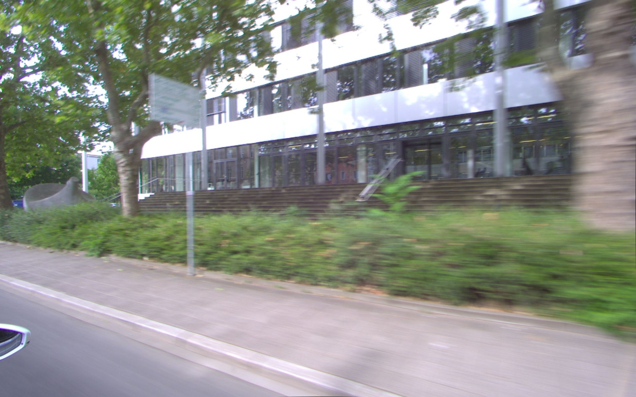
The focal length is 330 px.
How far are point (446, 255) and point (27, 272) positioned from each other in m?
8.37

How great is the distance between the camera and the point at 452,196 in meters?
11.0

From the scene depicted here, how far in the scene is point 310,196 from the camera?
14.4 metres

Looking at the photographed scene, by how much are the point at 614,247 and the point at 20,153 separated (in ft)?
70.0

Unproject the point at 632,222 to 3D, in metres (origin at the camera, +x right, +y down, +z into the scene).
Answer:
(3.50, 0.19, 3.63)

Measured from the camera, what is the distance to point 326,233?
573 cm

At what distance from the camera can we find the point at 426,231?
15.5 ft

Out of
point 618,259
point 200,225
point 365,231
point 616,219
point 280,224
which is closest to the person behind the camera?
point 618,259

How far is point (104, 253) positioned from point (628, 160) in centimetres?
1025

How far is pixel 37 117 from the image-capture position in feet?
49.3

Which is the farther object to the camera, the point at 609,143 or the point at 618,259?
the point at 609,143

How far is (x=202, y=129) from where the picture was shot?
641 cm

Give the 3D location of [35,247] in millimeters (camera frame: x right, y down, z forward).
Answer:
(-9176, 1330, 10547)

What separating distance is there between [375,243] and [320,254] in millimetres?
895

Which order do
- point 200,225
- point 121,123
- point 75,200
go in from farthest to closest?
point 75,200 > point 121,123 > point 200,225

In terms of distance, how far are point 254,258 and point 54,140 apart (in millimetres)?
16630

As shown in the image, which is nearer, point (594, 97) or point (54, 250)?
point (594, 97)

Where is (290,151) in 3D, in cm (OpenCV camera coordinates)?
(-186, -338, 2135)

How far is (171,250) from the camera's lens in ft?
23.4

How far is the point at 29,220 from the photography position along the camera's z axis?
417 inches

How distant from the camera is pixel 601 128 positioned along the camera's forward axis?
3.76m

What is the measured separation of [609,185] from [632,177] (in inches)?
8.3

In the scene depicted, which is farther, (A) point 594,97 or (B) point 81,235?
(B) point 81,235
